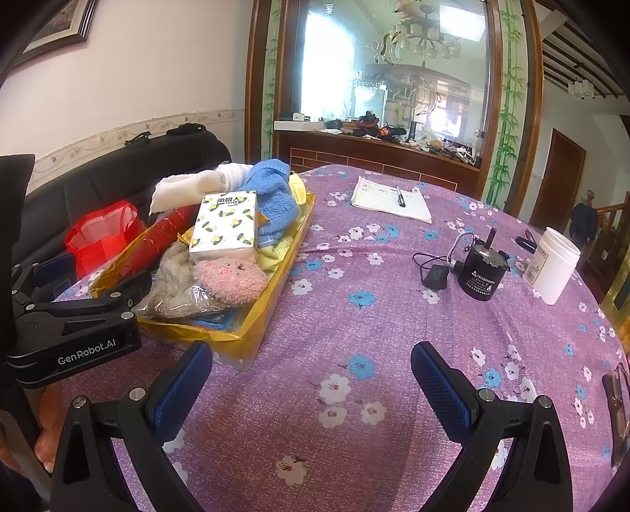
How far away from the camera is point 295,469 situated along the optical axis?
0.370 feet

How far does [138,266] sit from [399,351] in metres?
0.246

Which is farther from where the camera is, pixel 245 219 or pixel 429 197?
pixel 429 197

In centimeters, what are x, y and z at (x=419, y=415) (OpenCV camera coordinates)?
(8.1, 10.7, 14.4)

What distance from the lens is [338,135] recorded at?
1.154m

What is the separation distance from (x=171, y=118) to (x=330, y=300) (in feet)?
5.050

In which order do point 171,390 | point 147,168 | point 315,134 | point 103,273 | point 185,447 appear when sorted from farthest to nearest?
point 315,134 → point 147,168 → point 103,273 → point 185,447 → point 171,390

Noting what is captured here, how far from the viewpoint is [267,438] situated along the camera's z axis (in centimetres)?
12.9

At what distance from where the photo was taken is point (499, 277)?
23.5 cm

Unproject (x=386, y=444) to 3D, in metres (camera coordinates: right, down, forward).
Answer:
(0.051, 0.117, 0.128)

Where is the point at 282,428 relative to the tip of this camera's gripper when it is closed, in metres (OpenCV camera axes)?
(-0.020, 0.068, 0.008)

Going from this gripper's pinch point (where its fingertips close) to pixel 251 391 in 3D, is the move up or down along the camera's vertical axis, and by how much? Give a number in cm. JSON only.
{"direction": "down", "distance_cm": 5.1}

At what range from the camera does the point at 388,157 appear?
1.096 metres

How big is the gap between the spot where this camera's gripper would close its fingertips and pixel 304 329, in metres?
0.084

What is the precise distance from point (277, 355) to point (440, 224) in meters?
0.416

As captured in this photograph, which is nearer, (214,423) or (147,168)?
(214,423)

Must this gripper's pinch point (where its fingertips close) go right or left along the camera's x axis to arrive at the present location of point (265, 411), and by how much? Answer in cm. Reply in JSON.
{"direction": "left", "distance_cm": 3.3}

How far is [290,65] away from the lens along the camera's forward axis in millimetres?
1114

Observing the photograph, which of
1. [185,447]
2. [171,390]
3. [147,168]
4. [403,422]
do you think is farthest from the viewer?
[147,168]

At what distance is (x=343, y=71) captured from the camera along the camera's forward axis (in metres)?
1.099

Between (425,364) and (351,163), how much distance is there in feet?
4.239

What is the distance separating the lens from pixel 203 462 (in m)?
0.107

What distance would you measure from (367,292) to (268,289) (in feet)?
0.404

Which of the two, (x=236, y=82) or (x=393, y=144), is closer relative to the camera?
(x=393, y=144)

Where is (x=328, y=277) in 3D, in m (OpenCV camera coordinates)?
(0.020, 0.007, 0.276)

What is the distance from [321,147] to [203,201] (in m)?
1.225

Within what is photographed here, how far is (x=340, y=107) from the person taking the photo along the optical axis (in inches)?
49.65
